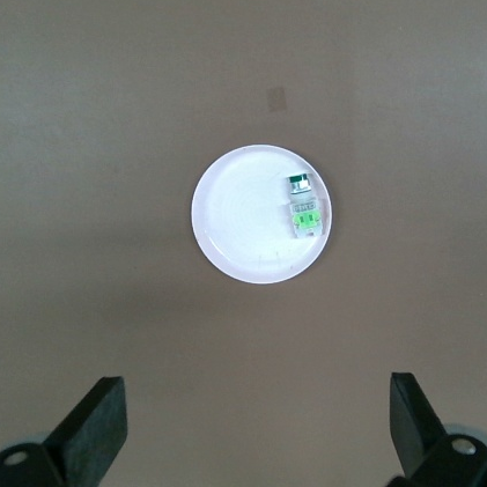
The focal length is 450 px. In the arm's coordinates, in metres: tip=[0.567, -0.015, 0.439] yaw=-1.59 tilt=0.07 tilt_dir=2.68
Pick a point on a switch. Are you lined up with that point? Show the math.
Switch: pixel (305, 209)
Spot straight below the gripper: (291, 213)
Gap right in the picture ≈ 0.019 m
Gap up in the picture ≈ 0.003 m
Picture right, in the arm's axes = (cos(yaw), sin(yaw)) = (cos(-1.59), sin(-1.59)) = (-0.019, -1.000)
Picture up, in the arm's axes = (-sin(yaw), cos(yaw)) = (1.000, -0.019)
Move = gap right × picture right + gap up × picture up = 0.019 × (-0.019, -1.000) + 0.003 × (1.000, -0.019) = (0.003, -0.019) m
New position = tip + move = (0.567, -0.015) + (0.003, -0.019) = (0.570, -0.034) m
Distance to move = √(0.003² + (-0.019)²) = 0.019 m
Lined up (within 0.02 m)? 0.019 < 0.02, so yes
